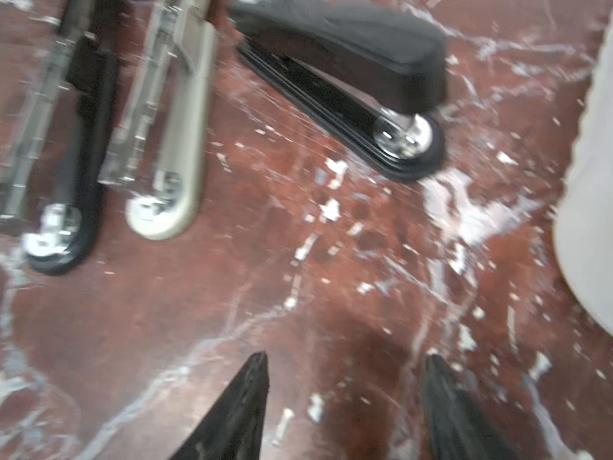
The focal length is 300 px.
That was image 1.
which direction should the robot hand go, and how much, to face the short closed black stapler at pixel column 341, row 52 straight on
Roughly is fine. 0.00 metres right / 0.08 metres up
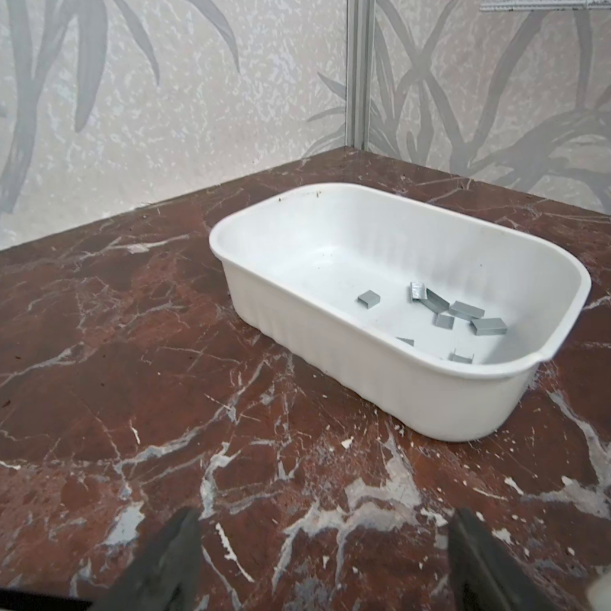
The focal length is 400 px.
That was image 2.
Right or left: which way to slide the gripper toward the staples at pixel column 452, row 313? right
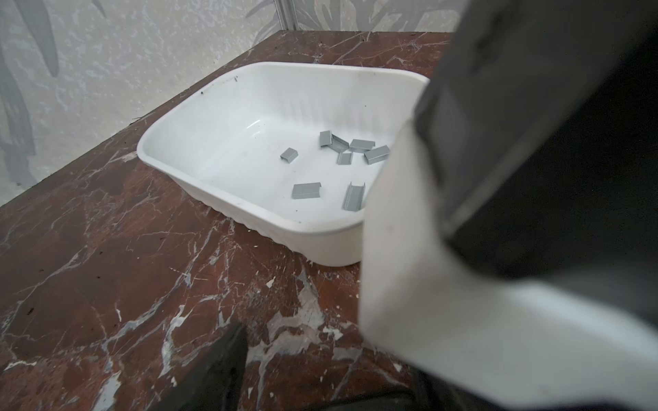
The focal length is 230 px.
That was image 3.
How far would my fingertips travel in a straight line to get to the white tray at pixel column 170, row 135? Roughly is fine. about 0.24 metres
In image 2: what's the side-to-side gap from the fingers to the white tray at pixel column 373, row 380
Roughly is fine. 0.03 metres right
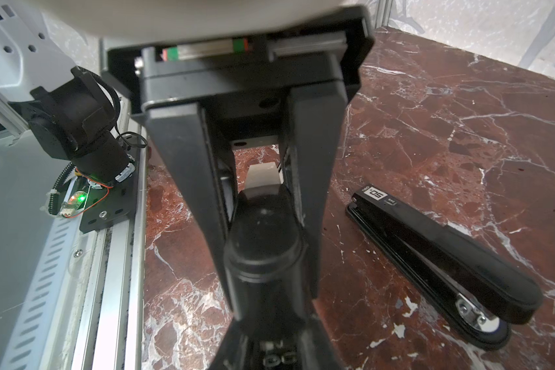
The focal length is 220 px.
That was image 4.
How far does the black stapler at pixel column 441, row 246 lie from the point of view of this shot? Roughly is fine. about 0.18 metres
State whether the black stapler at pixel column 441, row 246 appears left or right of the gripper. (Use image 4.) right
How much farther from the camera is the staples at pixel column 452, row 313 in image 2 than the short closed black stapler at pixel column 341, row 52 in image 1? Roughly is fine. 0.19 metres
